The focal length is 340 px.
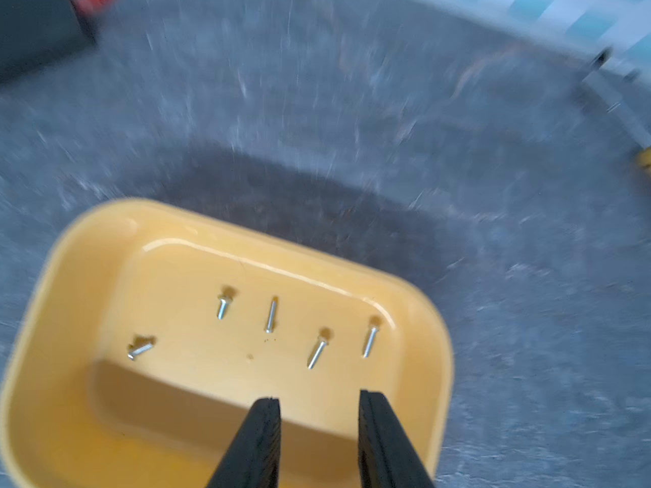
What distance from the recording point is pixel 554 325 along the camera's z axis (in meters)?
0.286

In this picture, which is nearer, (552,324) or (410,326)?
(410,326)

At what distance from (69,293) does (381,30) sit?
1.017 feet

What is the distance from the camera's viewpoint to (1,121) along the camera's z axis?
265mm

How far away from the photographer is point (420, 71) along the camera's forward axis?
296mm

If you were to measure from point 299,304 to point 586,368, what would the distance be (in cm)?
24.0

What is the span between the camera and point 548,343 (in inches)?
11.18

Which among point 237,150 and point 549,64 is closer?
point 237,150

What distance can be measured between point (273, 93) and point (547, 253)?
0.264 meters

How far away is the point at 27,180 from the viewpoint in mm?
263

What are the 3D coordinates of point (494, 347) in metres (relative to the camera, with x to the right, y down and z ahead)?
(0.137, 0.078, 0.280)

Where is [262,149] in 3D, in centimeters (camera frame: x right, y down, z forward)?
(-5.3, -7.3, 27.9)

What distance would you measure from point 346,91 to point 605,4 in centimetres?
25.8

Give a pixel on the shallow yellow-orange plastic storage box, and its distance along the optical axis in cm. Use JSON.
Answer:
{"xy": [52, 357], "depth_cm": 21.7}

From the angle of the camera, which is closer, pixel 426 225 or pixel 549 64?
pixel 426 225

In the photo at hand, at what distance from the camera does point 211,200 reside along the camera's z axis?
27.2 cm

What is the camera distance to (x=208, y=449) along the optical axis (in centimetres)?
25.2

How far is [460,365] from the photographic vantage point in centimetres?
27.7
